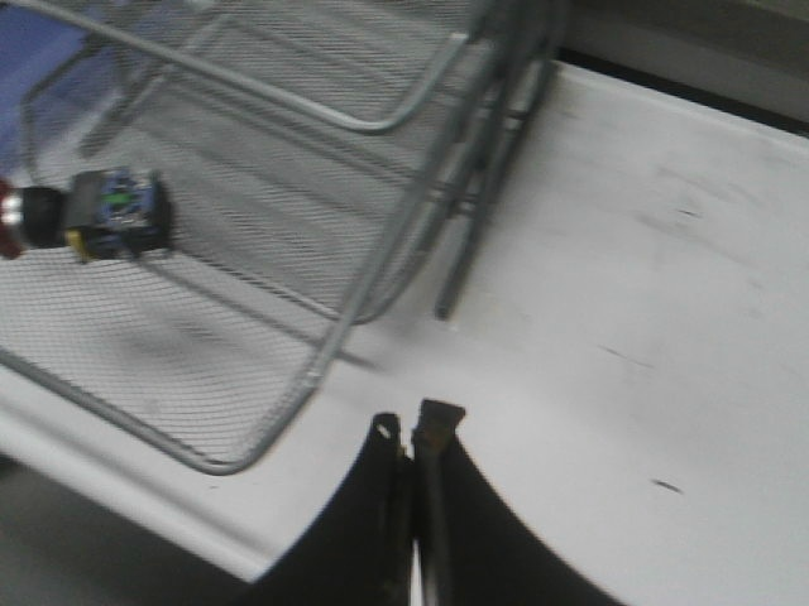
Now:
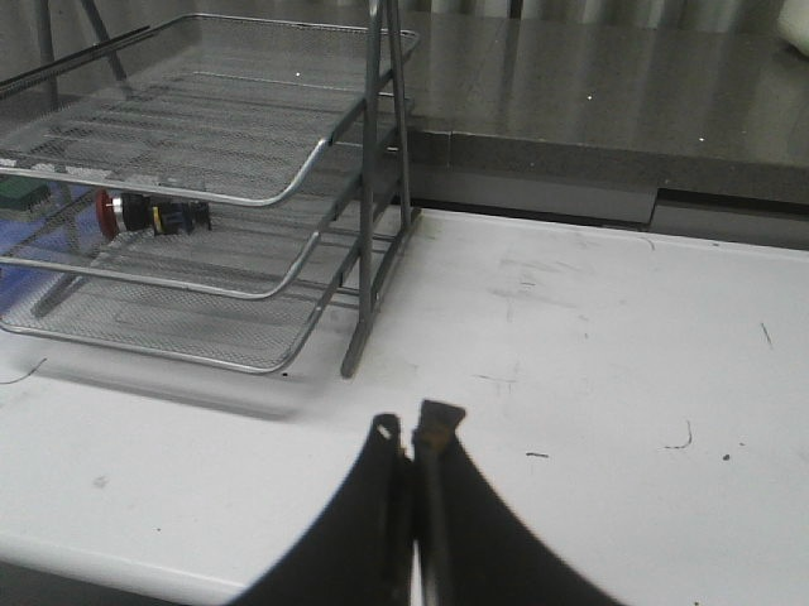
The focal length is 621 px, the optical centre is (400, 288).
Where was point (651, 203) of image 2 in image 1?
out of view
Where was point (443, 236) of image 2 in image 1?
[584, 115]
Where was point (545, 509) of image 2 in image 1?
[666, 566]
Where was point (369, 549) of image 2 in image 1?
on the gripper
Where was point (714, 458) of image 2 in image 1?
out of view
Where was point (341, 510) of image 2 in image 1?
on the gripper
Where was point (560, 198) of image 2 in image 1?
[758, 87]
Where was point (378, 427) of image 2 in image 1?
on the gripper
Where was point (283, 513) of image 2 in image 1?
hidden
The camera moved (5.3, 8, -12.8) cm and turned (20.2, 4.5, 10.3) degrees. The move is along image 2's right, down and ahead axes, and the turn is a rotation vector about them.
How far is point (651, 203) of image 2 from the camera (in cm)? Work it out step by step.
In image 1: out of view, so can't triangulate
Depth ≈ 66.7 cm
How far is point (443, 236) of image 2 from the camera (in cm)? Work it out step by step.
In image 1: (584, 115)
Lens distortion: small
With the camera's turn undone = (584, 115) rotated by (-20.2, -4.5, -10.3) degrees = (513, 314)
Shift in y = 314 − 236 = 78 px
Pixels from centre = 314 − 288 = 26 px
Depth = (focal length × move down − pixels from centre × move ahead) / shift = (621 × 8 − 26 × (-12.8)) / 78 = (4968 − (-332.8)) / 78 = 5300.8 / 78 = 68.0 cm
